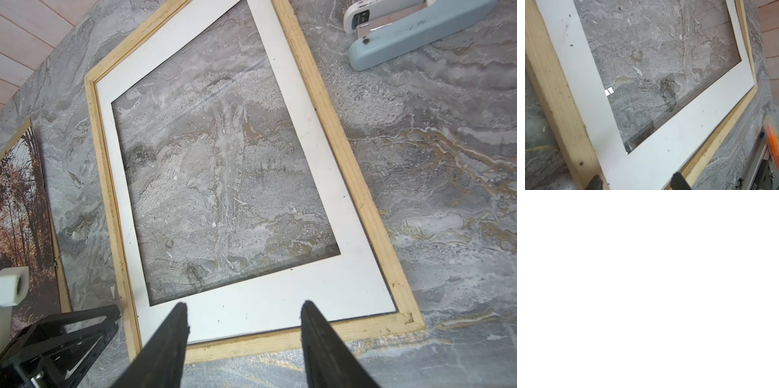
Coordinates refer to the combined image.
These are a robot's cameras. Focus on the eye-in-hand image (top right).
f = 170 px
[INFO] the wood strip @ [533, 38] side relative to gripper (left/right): left
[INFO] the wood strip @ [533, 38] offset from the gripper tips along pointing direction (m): 0.033
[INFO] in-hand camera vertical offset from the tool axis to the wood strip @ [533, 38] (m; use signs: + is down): -0.070
